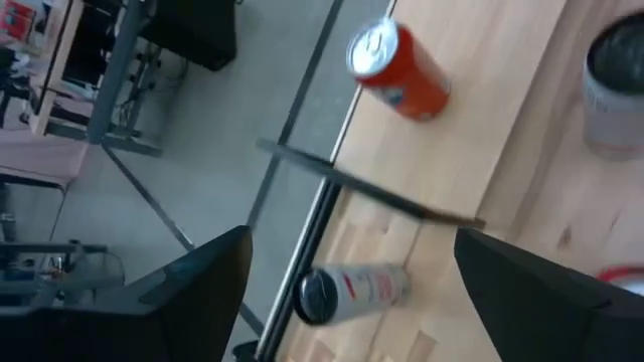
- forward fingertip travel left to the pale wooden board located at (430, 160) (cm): 26
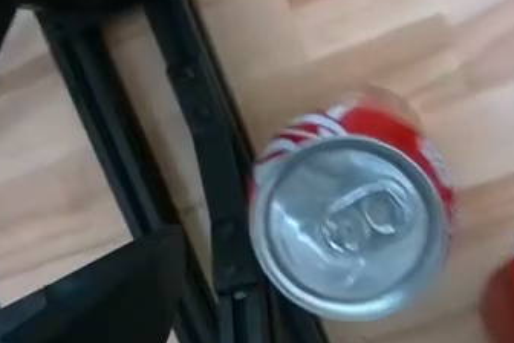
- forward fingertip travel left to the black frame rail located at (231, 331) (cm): 7
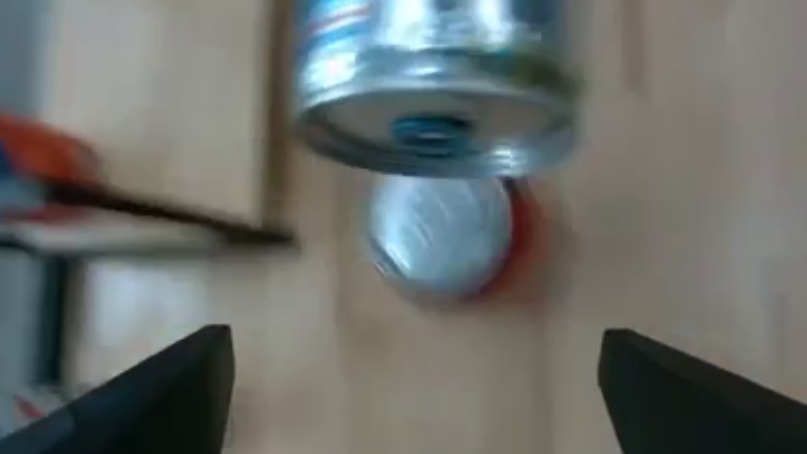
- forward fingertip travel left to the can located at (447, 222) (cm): 11
